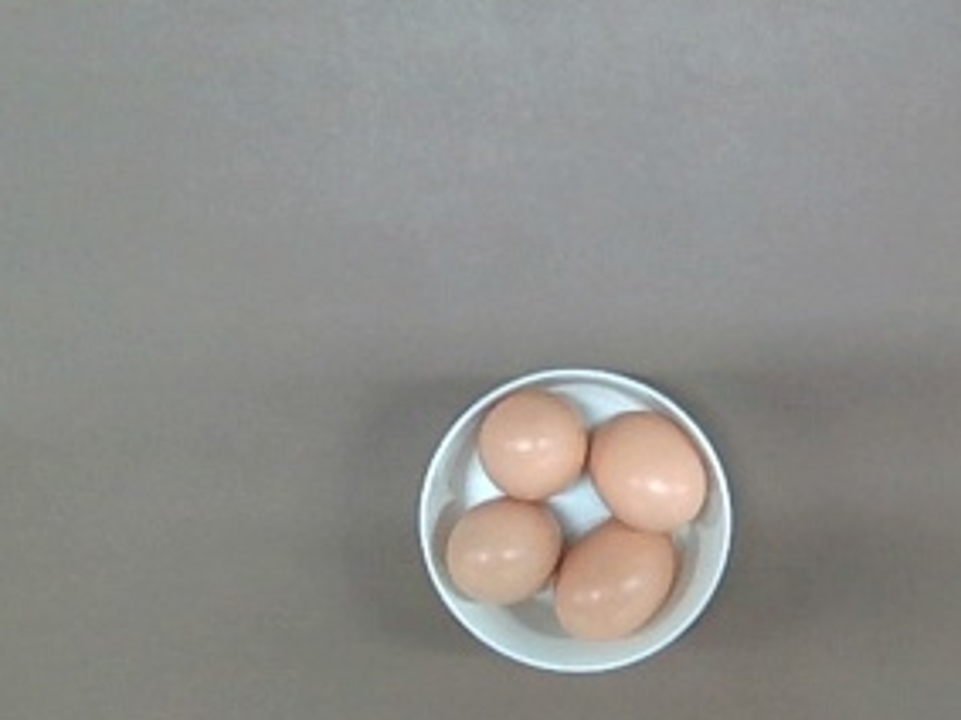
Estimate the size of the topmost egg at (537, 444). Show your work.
Physical size: about 4.1 cm
Edge pixels: (477, 444), (585, 444)
Size in the image = 585 - 477 = 108 px
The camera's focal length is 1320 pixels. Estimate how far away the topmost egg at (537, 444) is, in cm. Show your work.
Distance from the camera = focal length * physical size / size in the image = 1320 * 4.1 / 108 = 50.1 cm
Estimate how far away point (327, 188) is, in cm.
53.6
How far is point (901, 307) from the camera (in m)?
0.540
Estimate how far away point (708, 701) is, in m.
0.560
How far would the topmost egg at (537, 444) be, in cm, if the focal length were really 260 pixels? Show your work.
Distance from the camera = focal length * physical size / size in the image = 260 * 4.1 / 108 = 9.9 cm
